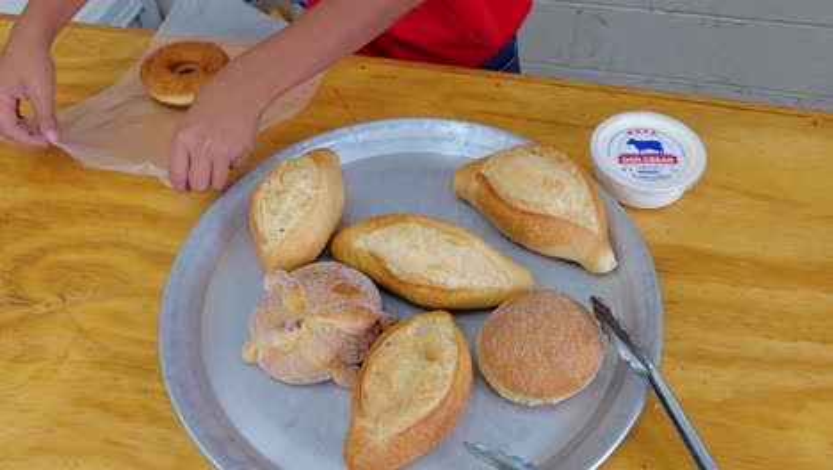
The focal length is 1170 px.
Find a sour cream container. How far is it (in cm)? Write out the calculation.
Pixel: (646, 159)
Edge pixels: (591, 148), (703, 170)
Apparent size = √((703 − 591)² + (170 − 148)²) = 114 px
Actual size ≈ 10.0 cm
Depth = focal length × actual size ÷ apparent size = 1170 × 10.0 ÷ 114 = 102.6 cm
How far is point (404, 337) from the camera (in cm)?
88.2
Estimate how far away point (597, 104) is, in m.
1.109
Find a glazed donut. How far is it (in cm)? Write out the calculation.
Pixel: (180, 72)
Edge pixels: (145, 88), (225, 52)
Apparent size = √((225 − 145)² + (88 − 52)²) = 88 px
Actual size ≈ 8.5 cm
Depth = focal length × actual size ÷ apparent size = 1170 × 8.5 ÷ 88 = 113.0 cm
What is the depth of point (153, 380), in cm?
92.5
